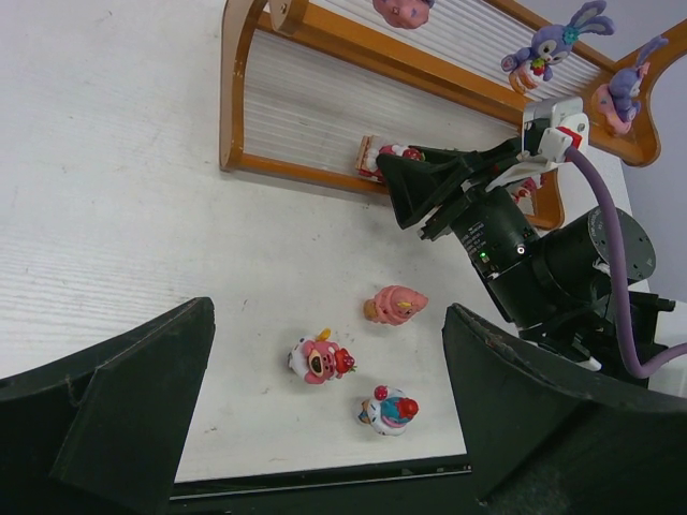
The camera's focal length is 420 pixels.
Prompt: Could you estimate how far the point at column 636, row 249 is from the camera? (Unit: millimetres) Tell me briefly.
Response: The point at column 636, row 249 has a depth from the camera of 279 mm.

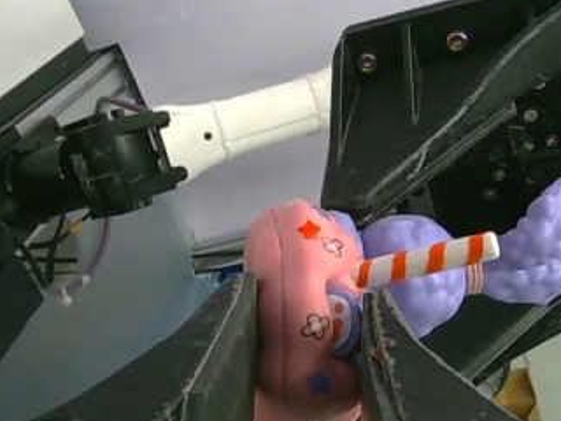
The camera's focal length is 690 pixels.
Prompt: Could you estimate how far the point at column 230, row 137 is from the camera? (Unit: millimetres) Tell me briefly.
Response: The point at column 230, row 137 has a depth from the camera of 577 mm.

